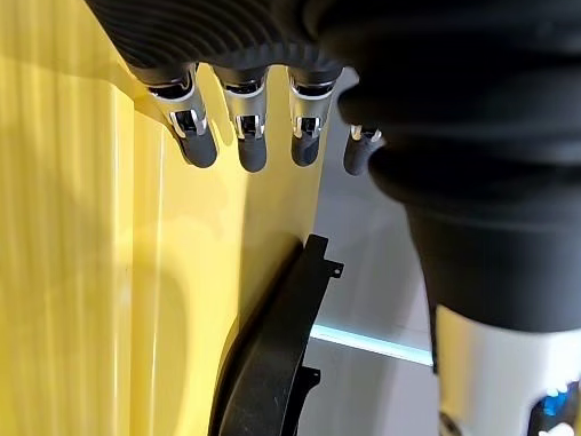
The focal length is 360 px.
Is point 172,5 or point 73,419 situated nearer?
point 172,5

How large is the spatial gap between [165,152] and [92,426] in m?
0.121

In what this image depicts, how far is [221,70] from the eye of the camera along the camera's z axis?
0.122 m

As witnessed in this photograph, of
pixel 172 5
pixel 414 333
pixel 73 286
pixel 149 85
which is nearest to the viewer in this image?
pixel 172 5

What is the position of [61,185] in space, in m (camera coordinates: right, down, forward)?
(-0.081, -0.011, 0.124)

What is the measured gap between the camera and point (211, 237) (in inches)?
7.74

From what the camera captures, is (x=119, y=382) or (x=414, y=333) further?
(x=414, y=333)

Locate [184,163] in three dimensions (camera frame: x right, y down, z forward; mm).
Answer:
(-46, -24, 155)

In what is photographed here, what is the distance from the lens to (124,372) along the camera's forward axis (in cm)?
14.3

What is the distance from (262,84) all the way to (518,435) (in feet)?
0.426

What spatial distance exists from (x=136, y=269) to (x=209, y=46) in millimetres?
92

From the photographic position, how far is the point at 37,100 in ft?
0.389

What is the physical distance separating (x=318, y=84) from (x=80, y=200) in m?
0.097

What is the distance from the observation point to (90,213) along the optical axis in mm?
125

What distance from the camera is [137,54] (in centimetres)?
9.1

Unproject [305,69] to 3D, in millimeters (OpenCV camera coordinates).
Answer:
(5, -46, 116)

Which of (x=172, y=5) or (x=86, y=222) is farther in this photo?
(x=86, y=222)

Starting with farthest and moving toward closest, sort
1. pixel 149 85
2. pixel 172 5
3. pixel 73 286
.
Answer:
1. pixel 73 286
2. pixel 149 85
3. pixel 172 5

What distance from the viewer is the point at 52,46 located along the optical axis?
0.374 ft

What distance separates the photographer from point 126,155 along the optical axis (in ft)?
0.412

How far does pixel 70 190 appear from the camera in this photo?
0.124 m

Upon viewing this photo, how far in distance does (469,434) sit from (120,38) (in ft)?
0.365

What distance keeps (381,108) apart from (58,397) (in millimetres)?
173
